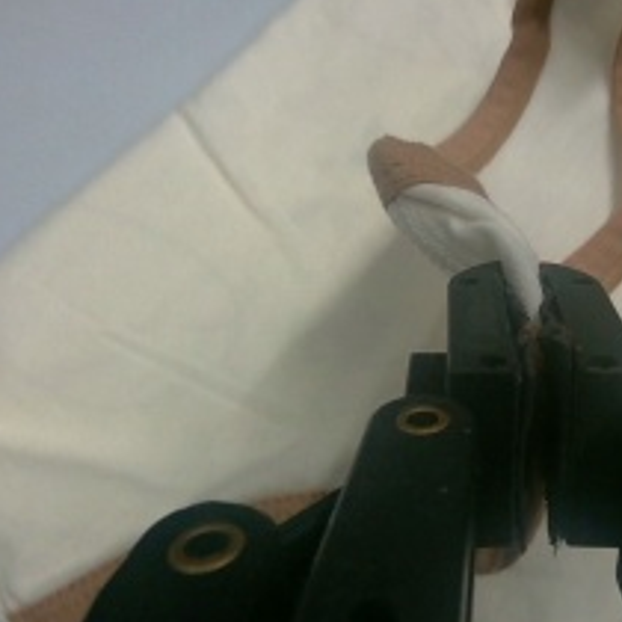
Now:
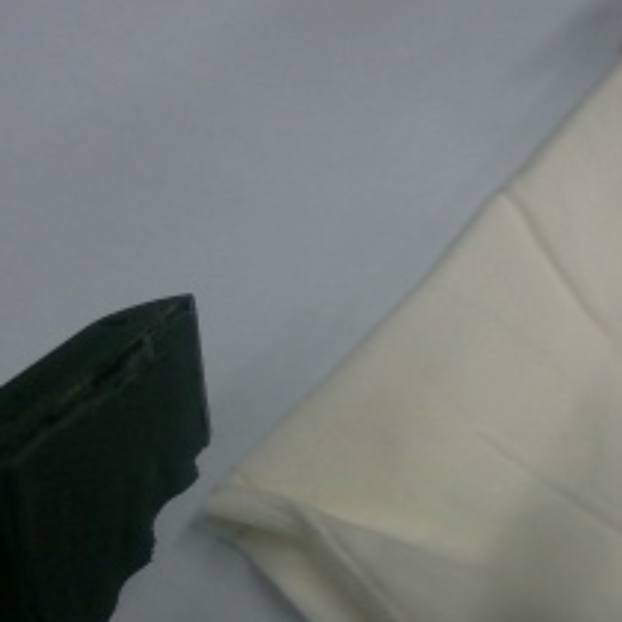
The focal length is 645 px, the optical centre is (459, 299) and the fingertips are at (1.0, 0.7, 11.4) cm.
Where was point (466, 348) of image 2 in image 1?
[107, 257]
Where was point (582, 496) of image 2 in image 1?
[208, 377]
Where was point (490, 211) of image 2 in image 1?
[158, 129]
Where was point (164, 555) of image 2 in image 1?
out of view
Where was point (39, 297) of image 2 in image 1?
out of view
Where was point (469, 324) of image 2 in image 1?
[115, 235]
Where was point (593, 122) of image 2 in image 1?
[282, 33]
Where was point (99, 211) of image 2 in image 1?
out of view
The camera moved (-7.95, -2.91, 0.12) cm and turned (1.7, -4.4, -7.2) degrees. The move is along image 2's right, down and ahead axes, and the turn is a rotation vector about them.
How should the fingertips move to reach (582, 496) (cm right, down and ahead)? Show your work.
Match in image 1: (208, 377)
Lens distortion: small
Corrected for the turn = (208, 377) rotated by (-1.7, 4.4, 7.2) degrees = (254, 366)
Parallax in x = 254 − 582 = -328 px
Pixels from centre = 254 − 459 = -205 px
Depth = (focal length × move right − pixels from centre × move ahead) / parallax = (645 × (-7.95) − (-205) × 0.12) / (-328) = (-5127.75 − (-24.6)) / (-328) = -5103.15 / (-328) = 15.6 cm
Right of the camera = (x − centre x) × depth / focal length = (582 − 459) × 15.6 / 645 = 3.0 cm
Down from the camera = (y − centre y) × depth / focal length = (496 − 299) × 15.6 / 645 = 4.8 cm
Offset = (right, down, depth) − fingertips = (3.0, 4.8, 15.6) − (1.0, 0.7, 11.4) = (2.0, 4.1, 4.2) cm
Would closing now pinch that exact spot? no
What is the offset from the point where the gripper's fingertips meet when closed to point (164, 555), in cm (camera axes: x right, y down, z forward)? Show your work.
Match in image 1: out of view, so can't triangulate
Depth by eye ≈ 15.0 cm
Right of the camera = (x − centre x) × depth / focal length = (164 − 459) × 15.0 / 645 = -6.9 cm
Down from the camera = (y − centre y) × depth / focal length = (555 − 299) × 15.0 / 645 = 6.0 cm
Offset = (right, down, depth) − fingertips = (-6.9, 6.0, 15.0) − (1.0, 0.7, 11.4) = (-7.9, 5.3, 3.6) cm
Would closing now pinch that exact spot? no
